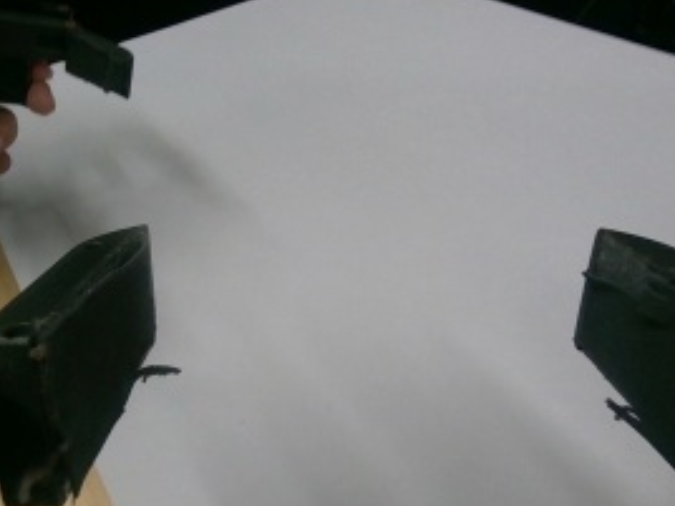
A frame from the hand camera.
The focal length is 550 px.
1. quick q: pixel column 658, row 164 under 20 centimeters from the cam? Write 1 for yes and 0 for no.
0
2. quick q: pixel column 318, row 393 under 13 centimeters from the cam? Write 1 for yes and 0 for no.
0
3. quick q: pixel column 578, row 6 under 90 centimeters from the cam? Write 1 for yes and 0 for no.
0
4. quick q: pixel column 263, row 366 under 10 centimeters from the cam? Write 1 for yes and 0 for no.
0
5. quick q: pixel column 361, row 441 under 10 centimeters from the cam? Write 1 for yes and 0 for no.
0
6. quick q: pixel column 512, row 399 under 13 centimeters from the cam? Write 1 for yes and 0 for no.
0
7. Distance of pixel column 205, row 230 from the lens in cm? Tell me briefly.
Its depth is about 32.5 centimeters.
